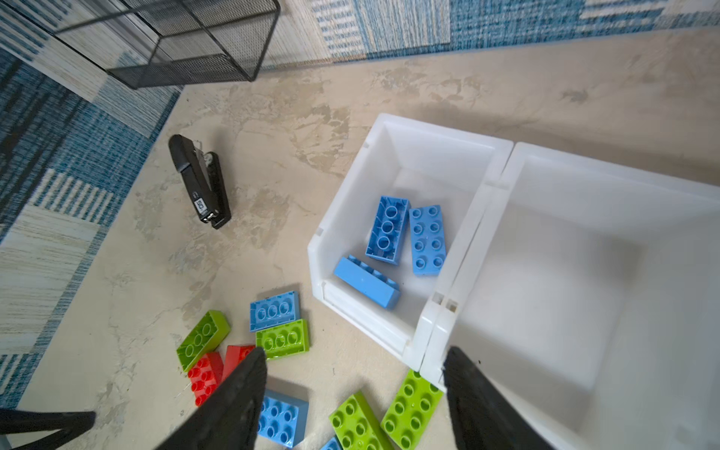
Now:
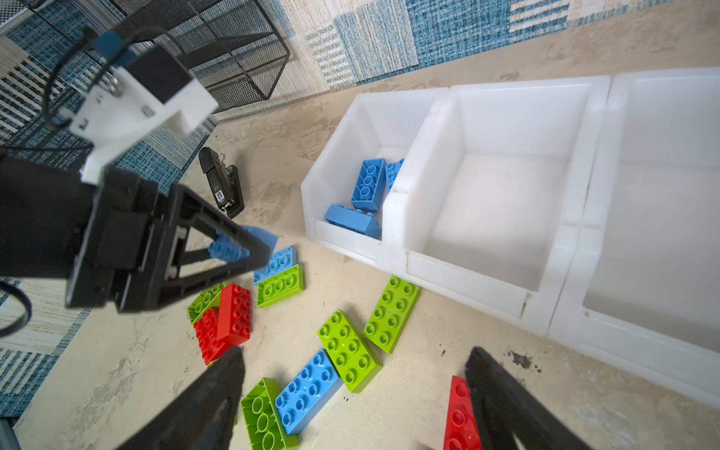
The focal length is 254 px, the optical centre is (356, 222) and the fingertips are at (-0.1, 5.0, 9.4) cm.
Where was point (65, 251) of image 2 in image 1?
out of view
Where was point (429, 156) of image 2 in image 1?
[486, 254]
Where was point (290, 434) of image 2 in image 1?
out of view
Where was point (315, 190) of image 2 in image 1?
[325, 246]
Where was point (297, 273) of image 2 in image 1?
[302, 327]
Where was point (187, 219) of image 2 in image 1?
out of view
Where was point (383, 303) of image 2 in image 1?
[405, 396]
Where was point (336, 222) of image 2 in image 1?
[348, 283]
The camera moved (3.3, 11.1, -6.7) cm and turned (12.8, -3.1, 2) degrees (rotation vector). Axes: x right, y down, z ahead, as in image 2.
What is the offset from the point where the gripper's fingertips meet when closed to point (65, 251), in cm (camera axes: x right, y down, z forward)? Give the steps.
Match in image 1: out of view, so can't triangulate
Depth ~ 12.4 cm
Right of the camera = (x - centre x) * depth / focal length = (65 - 356) * 12.4 / 254 = -14.2 cm
Down from the camera = (y - centre y) * depth / focal length = (251 - 222) * 12.4 / 254 = 1.4 cm
Offset = (right, down, depth) - fingertips = (-14.2, 1.4, 12.4) - (-0.1, 5.0, 9.4) = (-14.1, -3.6, 3.0) cm
Between the fingers? no
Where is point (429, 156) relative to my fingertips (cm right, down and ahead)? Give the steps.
Match in image 1: (486, 254)
Lens distortion: small
Corrected for the turn = (486, 254) rotated by (-12.8, 3.1, -2) degrees = (514, 311)
Parallax in y = 311 - 156 = 155 px
Pixels from centre = 311 - 222 = 89 px
Depth = (focal length * move down - pixels from centre * move ahead) / parallax = (254 * 11.1 - 89 * (-6.7)) / 155 = (2819.4 - (-596.3)) / 155 = 3415.7 / 155 = 22.0 cm
Right of the camera ~ 6.4 cm
Down from the camera ~ -5.4 cm
Offset = (right, down, depth) - fingertips = (6.4, -5.4, 22.0) - (-0.1, 5.0, 9.4) = (6.5, -10.4, 12.6) cm
Between the fingers? no
